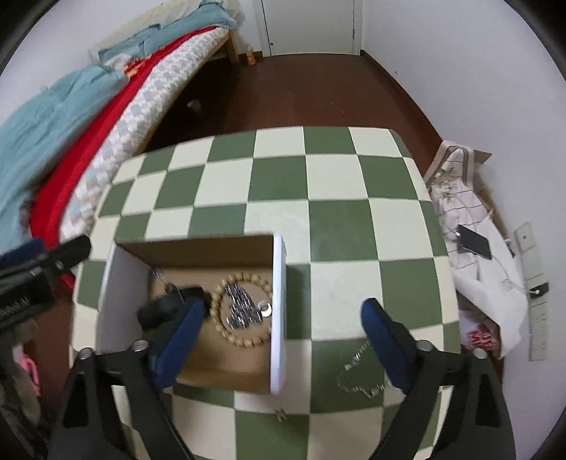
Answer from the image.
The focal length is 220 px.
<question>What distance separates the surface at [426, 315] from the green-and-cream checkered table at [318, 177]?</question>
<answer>About 204 millimetres.</answer>
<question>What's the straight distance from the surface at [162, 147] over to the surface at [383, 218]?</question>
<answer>About 1189 millimetres.</answer>
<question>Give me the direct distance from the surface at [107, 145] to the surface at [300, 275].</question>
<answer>About 539 millimetres.</answer>
